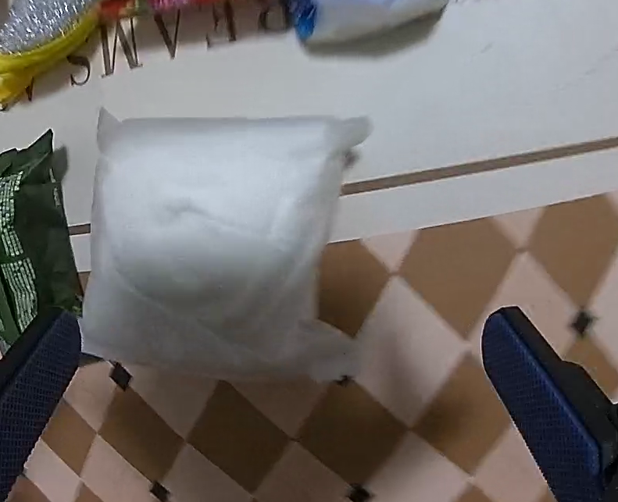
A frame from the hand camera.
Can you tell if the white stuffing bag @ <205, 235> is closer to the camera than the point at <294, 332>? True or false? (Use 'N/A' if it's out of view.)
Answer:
True
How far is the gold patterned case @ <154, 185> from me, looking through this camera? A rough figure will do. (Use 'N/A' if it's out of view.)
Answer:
N/A
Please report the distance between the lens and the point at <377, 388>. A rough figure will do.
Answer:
8 inches
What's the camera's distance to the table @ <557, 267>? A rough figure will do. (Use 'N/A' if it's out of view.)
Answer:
8 inches
